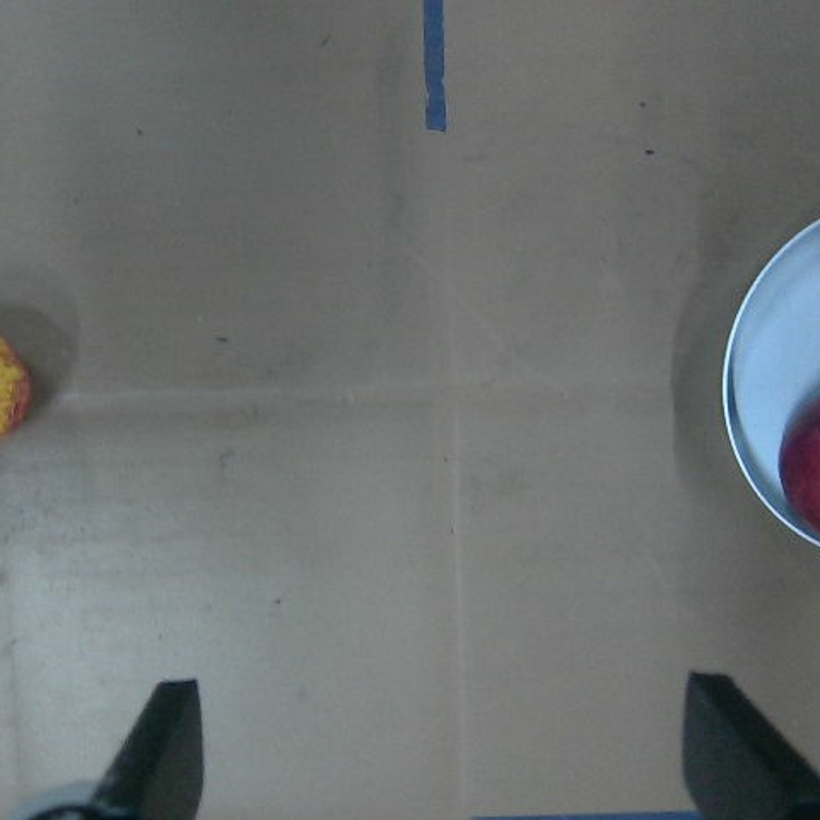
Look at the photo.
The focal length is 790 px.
<question>Estimate how much forward motion is left before the fingertips draw level with the plate at (791, 349). A rough figure will do.</question>
<answer>around 0.26 metres</answer>
<question>The plate at (791, 349) is to the right of the end effector, true?</question>
<answer>yep</answer>
<question>From the gripper's perspective, how far above or below its aim is the plate at (791, 349)? A rough figure will do.</question>
<answer>up 0.06 metres</answer>
